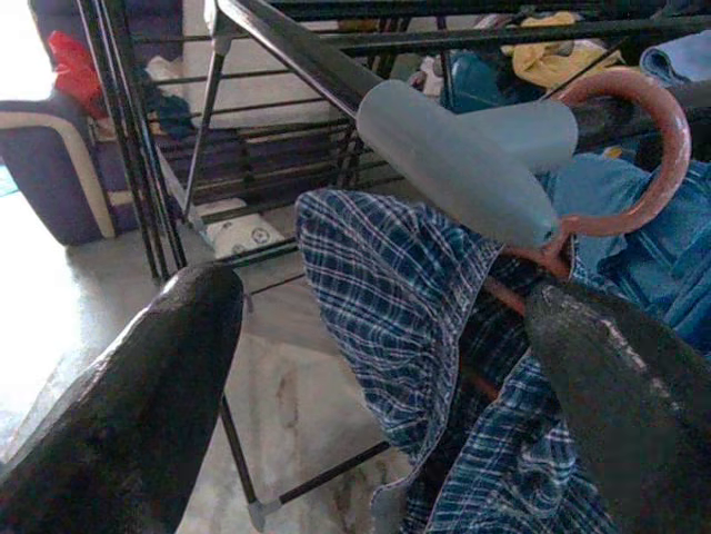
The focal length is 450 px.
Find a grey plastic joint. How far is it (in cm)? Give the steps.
Location: (470, 177)
Edge pixels: (432, 199), (484, 135)
Size in pixels = √((484 - 432)² + (199 - 135)²) = 82 px
Actual size ≈ 2.2 cm
Distance = focal length × actual size / size in pixels = 450 × 2.2 / 82 = 12.1 cm
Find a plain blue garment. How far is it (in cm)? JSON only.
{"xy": [658, 264], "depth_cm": 31.8}
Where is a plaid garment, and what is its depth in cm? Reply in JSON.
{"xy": [396, 273], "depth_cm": 28.6}
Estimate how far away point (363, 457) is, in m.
0.884
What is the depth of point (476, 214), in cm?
11.5
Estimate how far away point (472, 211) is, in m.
0.115
